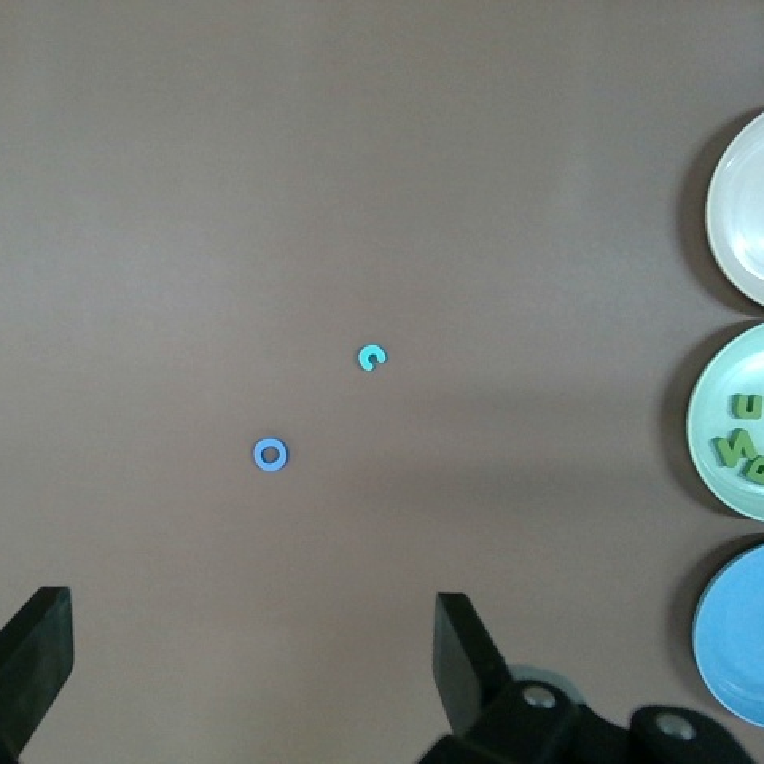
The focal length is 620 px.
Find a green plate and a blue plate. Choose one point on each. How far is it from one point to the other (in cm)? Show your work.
Green plate: at (750, 470), depth ≈ 59.9 cm
Blue plate: at (745, 616), depth ≈ 61.3 cm
Offset across the image ≈ 14.9 cm
Depth offset = 61.3 - 59.9 = 1.4 cm
Total distance = √(offset across the image² + depth offset²) = √(14.9² + 1.4²) = 15.0 cm
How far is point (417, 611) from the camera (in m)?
0.627
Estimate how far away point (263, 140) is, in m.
0.587
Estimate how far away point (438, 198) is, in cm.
58.9
